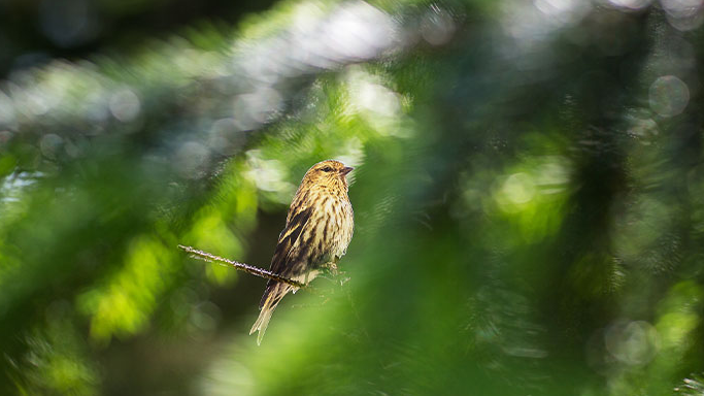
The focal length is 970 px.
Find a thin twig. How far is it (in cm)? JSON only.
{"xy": [241, 267], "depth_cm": 61.0}
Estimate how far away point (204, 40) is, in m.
0.755
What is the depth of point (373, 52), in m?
0.727
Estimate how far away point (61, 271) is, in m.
0.663
